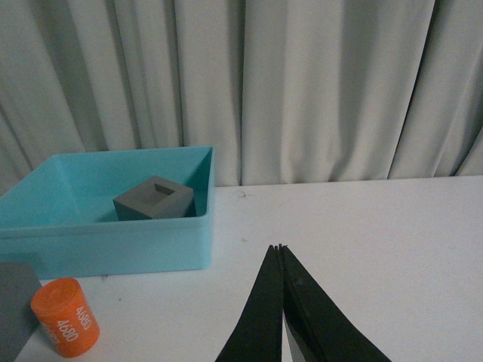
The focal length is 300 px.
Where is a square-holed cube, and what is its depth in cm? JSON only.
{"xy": [158, 197], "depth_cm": 48.6}
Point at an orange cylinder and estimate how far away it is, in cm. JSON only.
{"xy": [59, 305], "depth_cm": 30.1}
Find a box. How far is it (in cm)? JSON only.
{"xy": [64, 219], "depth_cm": 56.1}
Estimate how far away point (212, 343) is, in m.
0.347
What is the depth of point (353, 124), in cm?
57.8
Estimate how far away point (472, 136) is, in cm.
61.3
